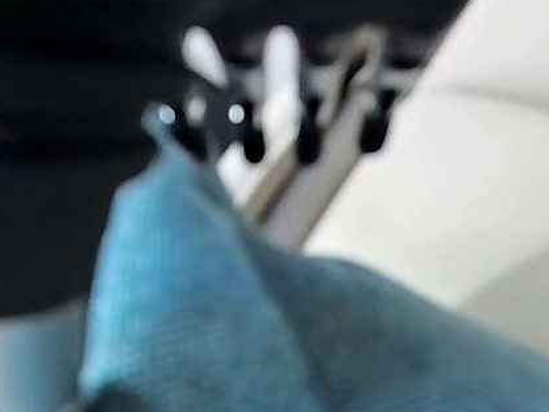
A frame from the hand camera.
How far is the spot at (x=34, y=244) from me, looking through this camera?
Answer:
Its depth is about 6.9 cm.
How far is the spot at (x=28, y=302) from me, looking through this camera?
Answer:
Its depth is about 7.7 cm.
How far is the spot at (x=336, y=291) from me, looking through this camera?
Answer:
Its depth is about 12.6 cm.
